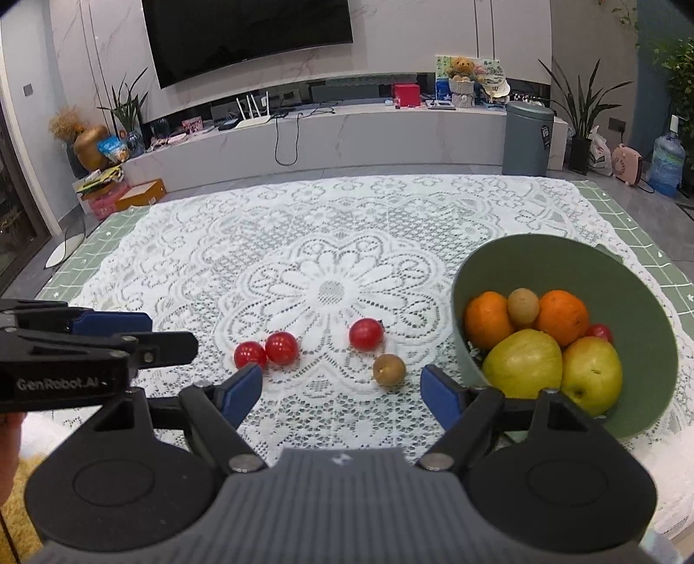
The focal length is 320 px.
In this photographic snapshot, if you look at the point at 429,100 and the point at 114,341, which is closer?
the point at 114,341

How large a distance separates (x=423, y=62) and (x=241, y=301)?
1.799 meters

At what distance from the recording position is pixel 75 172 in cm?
178.3

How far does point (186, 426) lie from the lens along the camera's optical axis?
0.075 metres

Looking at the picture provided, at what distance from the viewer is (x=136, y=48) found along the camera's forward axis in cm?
134.2

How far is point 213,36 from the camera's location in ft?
4.319

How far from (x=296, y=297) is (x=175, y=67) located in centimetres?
199.8

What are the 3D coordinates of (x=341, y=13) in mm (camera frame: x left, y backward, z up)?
(1, -1234, 1454)

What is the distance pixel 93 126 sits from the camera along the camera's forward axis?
1.706m

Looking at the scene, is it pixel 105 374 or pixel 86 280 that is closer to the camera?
pixel 105 374

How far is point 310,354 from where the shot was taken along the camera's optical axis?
0.963 feet

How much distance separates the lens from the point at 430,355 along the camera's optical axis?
0.275 m

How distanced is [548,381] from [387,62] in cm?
188.1

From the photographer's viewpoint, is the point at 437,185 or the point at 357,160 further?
the point at 357,160

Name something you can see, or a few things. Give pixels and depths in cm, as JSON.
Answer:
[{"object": "small brown fruit", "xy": [389, 369], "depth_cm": 24.6}]

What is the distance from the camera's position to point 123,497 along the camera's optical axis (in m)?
0.039

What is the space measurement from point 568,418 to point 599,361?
16.7 cm

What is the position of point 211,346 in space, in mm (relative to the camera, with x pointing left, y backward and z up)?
(134, -314, -56)
